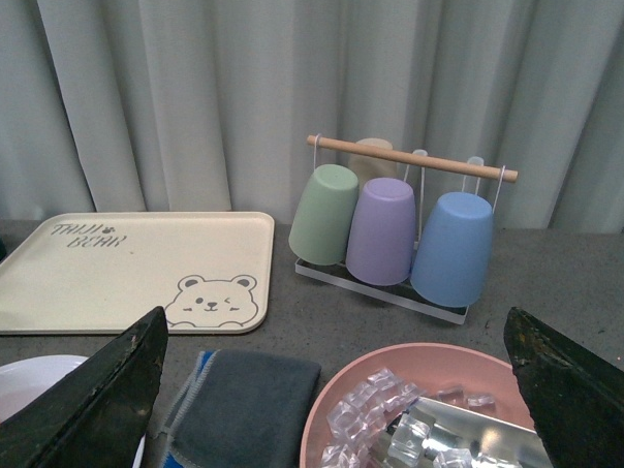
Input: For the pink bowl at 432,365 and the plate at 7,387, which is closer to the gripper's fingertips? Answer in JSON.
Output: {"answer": "pink bowl"}
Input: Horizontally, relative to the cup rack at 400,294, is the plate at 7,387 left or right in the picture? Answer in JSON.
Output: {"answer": "left"}
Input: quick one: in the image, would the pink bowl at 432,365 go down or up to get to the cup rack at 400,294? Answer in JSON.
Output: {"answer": "up"}
